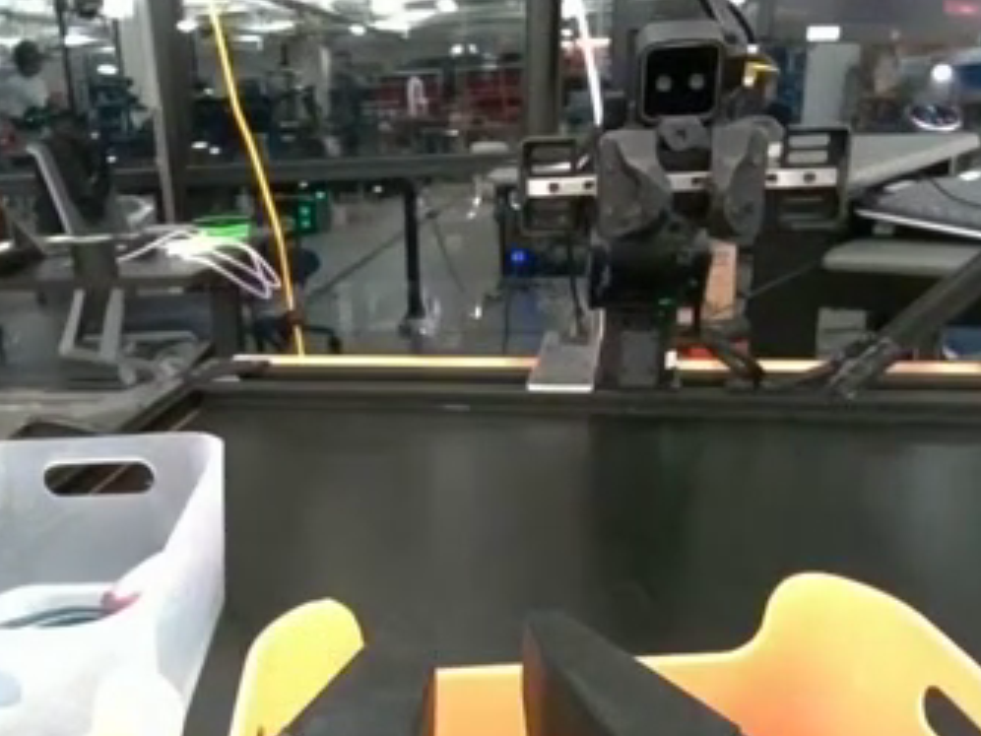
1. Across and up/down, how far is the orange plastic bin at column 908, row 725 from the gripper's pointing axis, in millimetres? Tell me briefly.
It's 137 millimetres right and 101 millimetres down.
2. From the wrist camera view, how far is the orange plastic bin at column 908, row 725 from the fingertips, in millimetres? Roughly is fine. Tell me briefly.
roughly 216 millimetres
